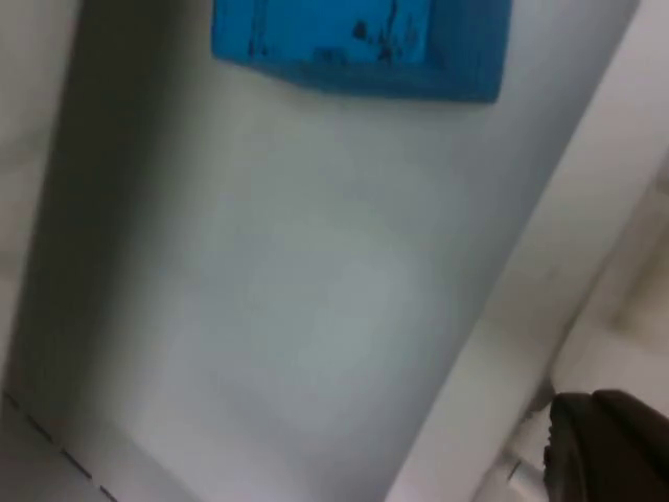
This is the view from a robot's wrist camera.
depth of the pale drawer floor near [281, 292]
Use a full sentence. Answer: The camera sees the pale drawer floor near [281, 292] at a depth of 20.2 centimetres.
Give me the depth of the spot at pixel [582, 187]. Use a full sentence. Answer: The distance from the camera to the spot at pixel [582, 187] is 10.5 centimetres.
What's the front-to-back distance from the spot at pixel [365, 325] to the spot at pixel [161, 487], relative to the camera? Use a full sentence. Answer: How much farther the spot at pixel [161, 487] is than the spot at pixel [365, 325] from the camera: 4.5 centimetres.
Distance of the spot at pixel [313, 234] from the lens? Use a full sentence. Answer: The spot at pixel [313, 234] sits 19.6 centimetres from the camera.
Say the depth of the spot at pixel [141, 115]. Use a full sentence. Answer: From the look of it, the spot at pixel [141, 115] is 22.9 centimetres from the camera.
What depth would a depth sensor at the camera report for the spot at pixel [194, 137]? Use a full sentence. Answer: The spot at pixel [194, 137] has a depth from the camera of 21.6 centimetres.
How far off is the spot at pixel [320, 187] from whoever took this picture? Use a full sentence. Answer: The spot at pixel [320, 187] lies at roughly 19.3 centimetres from the camera.
Distance, the spot at pixel [194, 137] to the pale drawer floor near [281, 292]? Use a full sentence. Answer: Going straight from the spot at pixel [194, 137] to the pale drawer floor near [281, 292] covers 6.1 centimetres.
